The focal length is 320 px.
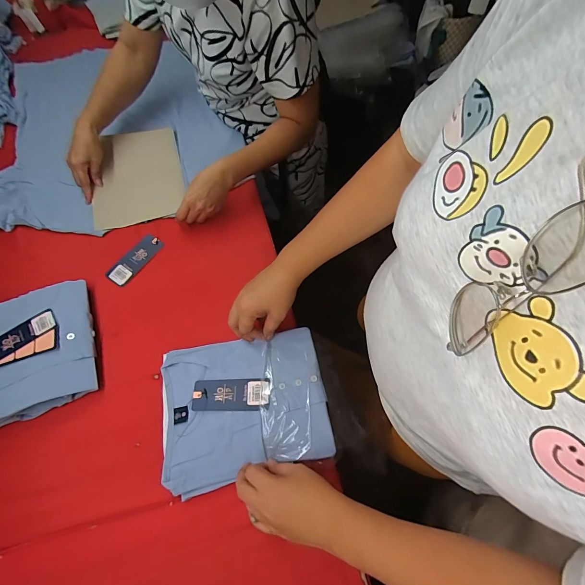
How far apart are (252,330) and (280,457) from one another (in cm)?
19.6

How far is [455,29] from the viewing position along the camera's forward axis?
1.07 meters

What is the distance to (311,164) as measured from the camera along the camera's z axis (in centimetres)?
89.1

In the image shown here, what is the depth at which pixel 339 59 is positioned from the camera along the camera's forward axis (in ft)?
3.38

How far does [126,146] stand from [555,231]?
0.84m

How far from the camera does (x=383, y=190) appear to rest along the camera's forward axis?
1.356ft

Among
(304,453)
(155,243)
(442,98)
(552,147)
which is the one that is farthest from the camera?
(155,243)

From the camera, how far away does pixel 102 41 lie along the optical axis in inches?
38.03

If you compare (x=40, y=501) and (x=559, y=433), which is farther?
(x=40, y=501)

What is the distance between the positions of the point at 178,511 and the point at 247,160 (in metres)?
0.61

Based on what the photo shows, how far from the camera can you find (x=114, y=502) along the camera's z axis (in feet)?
1.56

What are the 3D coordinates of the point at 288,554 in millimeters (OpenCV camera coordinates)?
(-6, 368, 450)

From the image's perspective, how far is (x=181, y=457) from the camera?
0.47m

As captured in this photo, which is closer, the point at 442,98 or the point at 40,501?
the point at 442,98

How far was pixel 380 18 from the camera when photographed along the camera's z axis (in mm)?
1059

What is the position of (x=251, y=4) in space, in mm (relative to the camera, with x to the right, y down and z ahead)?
(-63, -448, 497)

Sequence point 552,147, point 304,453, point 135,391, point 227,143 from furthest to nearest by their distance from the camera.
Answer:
point 227,143
point 135,391
point 304,453
point 552,147

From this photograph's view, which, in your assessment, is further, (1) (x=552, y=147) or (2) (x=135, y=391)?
(2) (x=135, y=391)

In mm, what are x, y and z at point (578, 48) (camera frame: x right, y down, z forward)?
(148, -126, 165)

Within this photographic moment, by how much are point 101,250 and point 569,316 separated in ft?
2.40

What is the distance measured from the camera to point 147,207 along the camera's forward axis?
772 millimetres

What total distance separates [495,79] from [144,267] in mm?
614

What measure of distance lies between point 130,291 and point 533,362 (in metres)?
0.62
